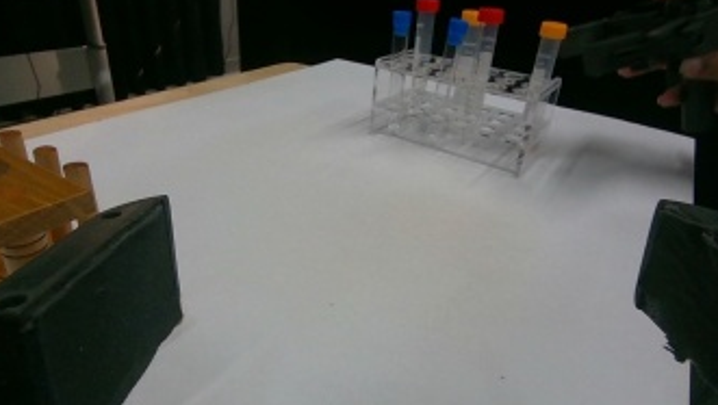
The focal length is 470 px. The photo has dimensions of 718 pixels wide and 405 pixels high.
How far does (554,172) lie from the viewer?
42.5 cm

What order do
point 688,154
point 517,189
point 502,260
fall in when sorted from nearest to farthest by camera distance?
point 502,260
point 517,189
point 688,154

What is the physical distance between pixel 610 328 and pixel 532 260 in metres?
0.062

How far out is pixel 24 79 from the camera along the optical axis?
1.536 metres

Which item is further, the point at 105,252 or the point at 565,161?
the point at 565,161

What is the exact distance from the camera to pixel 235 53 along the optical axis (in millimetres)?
2793

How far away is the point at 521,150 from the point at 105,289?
37.0cm

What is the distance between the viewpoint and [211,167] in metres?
0.380

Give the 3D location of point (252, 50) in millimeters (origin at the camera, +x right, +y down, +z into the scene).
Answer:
(-362, -518, 1595)

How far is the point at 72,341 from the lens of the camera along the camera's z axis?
6.2cm

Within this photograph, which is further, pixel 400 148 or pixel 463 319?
pixel 400 148

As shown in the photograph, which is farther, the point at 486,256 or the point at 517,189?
the point at 517,189

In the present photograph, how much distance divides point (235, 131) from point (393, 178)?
0.554ft

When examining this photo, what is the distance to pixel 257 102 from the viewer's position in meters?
0.533

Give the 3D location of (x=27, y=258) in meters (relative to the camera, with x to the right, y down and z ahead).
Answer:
(-0.117, 0.020, 0.165)

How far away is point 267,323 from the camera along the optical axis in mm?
232

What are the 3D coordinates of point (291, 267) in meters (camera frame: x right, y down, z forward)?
(-0.039, 0.038, 0.273)

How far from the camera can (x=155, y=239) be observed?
0.270 ft

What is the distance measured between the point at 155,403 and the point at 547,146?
42.5 centimetres

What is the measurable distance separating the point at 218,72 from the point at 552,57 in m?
2.543

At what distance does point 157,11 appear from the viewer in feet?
7.365

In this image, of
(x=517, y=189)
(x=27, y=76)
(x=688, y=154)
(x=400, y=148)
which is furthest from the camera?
(x=27, y=76)

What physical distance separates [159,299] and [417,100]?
382 mm
